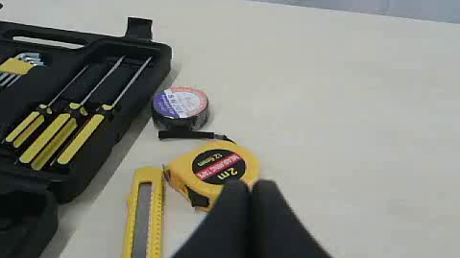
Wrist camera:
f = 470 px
How wide is the small tape roll located at x=181, y=107 from the gripper's point of view? Reply in plain English. Somewhere near 50 mm.
Of the small tape roll located at x=181, y=107 and the round yellow tape measure located at x=200, y=175, which has the smaller depth? Reply in plain English. The round yellow tape measure, it seems.
In the actual world, the small tape roll located at x=181, y=107 is how far from the round yellow tape measure located at x=200, y=175? Reply in plain English. 92 mm
